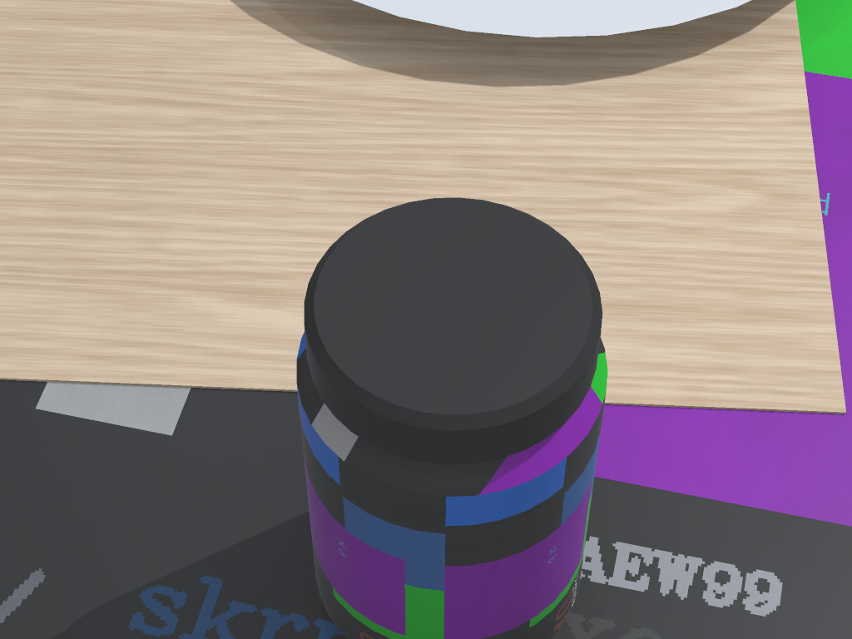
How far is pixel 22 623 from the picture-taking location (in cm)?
39.7

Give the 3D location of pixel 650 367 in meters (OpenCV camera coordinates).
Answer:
(0.057, 0.012, 0.442)

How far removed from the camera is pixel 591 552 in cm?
40.9

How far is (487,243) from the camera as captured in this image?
13.20 inches

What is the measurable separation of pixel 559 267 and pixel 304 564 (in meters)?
0.114

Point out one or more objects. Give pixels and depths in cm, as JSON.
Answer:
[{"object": "jar", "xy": [450, 422], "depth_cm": 31.0}]

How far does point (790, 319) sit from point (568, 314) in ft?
0.473

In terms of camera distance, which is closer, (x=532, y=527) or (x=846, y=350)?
(x=532, y=527)

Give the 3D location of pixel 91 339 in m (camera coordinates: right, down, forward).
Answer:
(-0.086, 0.005, 0.447)

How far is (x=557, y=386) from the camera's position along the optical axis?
31.5 centimetres

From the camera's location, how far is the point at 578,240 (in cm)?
46.8

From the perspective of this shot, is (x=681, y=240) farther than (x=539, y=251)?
Yes

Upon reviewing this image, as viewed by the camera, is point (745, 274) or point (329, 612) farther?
point (745, 274)

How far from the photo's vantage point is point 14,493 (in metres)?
0.419

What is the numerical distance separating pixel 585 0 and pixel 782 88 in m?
0.063

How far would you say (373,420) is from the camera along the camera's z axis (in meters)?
0.315

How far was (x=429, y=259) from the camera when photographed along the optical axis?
33.3cm

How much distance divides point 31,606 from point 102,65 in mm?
179
